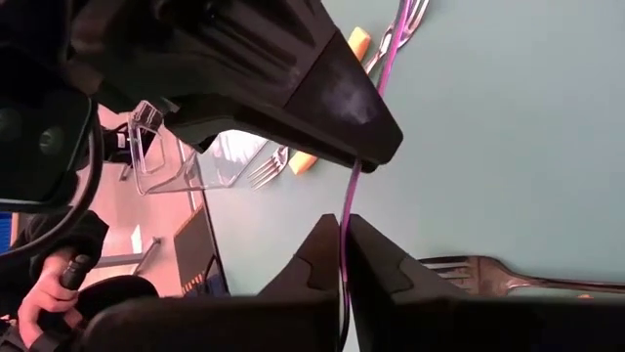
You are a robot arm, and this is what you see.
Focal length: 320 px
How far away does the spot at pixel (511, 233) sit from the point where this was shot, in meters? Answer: 0.190 m
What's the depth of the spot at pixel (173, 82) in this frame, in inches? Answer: 3.4 in
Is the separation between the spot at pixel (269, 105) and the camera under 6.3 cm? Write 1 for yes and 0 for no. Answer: 0
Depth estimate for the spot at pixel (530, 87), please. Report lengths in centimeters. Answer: 18.5 cm
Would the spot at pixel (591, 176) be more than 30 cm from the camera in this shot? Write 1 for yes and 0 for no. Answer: 0
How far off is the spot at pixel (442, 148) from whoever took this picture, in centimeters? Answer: 22.3 cm
